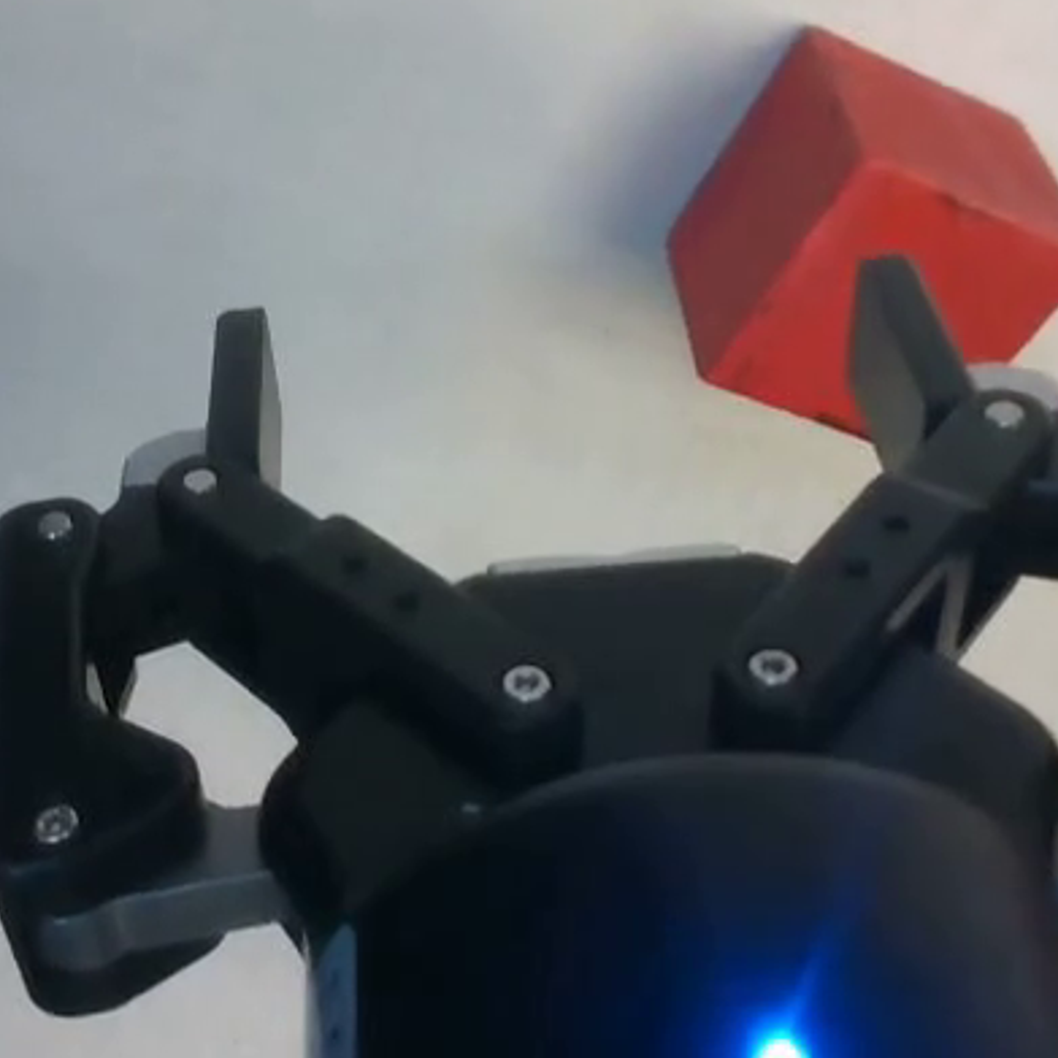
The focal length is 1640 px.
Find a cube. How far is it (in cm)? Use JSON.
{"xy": [859, 161], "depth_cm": 26.7}
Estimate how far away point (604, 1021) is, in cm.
10.4
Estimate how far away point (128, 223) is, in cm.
32.9
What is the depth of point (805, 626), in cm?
13.6
